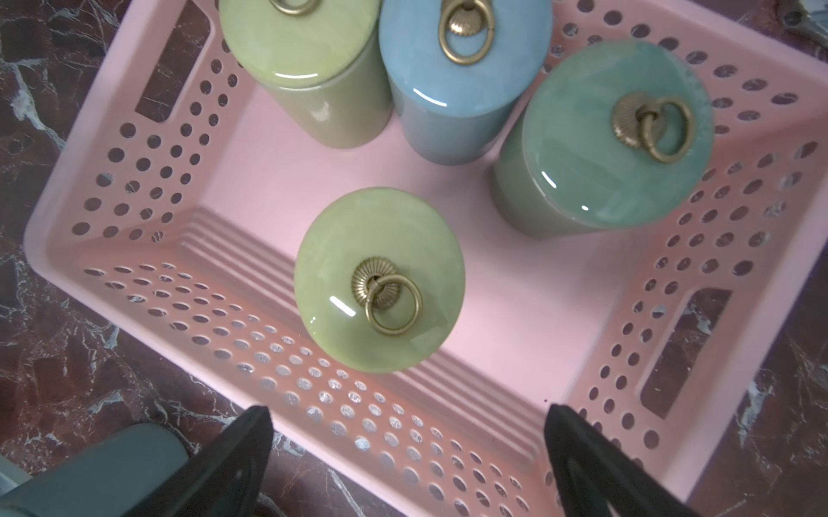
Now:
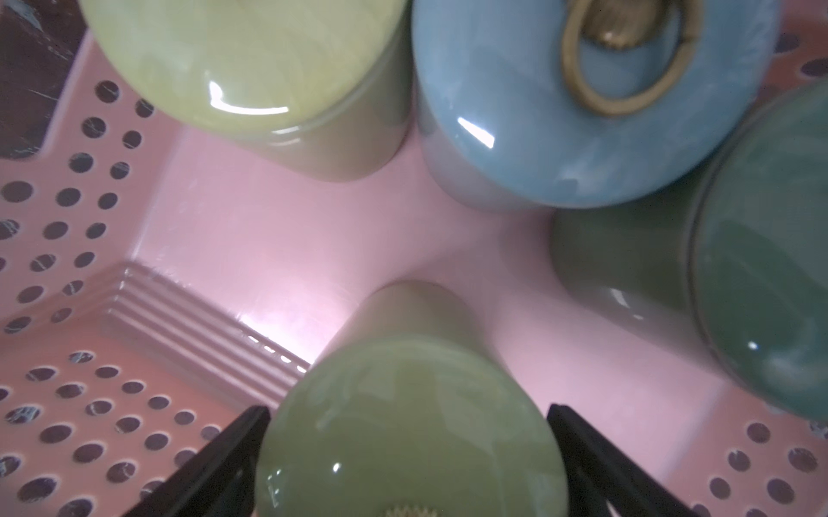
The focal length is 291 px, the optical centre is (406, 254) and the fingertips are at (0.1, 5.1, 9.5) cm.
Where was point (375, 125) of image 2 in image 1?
[366, 104]
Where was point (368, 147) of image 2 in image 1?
[362, 120]
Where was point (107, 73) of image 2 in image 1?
[207, 75]
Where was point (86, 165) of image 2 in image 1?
[188, 132]
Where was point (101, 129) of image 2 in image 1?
[199, 110]
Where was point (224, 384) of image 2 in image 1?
[260, 296]
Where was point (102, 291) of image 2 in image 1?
[181, 226]
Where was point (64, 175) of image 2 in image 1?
[177, 136]
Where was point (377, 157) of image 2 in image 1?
[369, 130]
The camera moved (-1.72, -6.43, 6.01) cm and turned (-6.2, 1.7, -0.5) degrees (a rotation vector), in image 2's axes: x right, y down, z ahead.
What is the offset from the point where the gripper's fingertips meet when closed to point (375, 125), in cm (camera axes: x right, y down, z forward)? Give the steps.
In image 1: (366, 104)
Lens distortion: small, but non-square pixels can throw off triangulation
Depth by eye ≈ 9.3 cm
Right of the camera ≈ -1.0 cm
Down from the camera ≈ -3.8 cm
From the fingertips = (right, down, depth) - fingertips = (-1.0, -3.8, 9.3) - (0.1, 5.1, 9.5) = (-1.1, -8.9, -0.2) cm
Between the fingers? no
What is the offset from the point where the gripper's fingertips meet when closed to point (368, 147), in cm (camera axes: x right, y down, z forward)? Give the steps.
In image 1: (362, 120)
Lens distortion: small, but non-square pixels can throw off triangulation
Depth by eye ≈ 10.8 cm
Right of the camera ≈ -1.4 cm
Down from the camera ≈ -3.7 cm
From the fingertips = (right, down, depth) - fingertips = (-1.4, -3.7, 10.8) - (0.1, 5.1, 9.5) = (-1.5, -8.8, 1.3) cm
Between the fingers? no
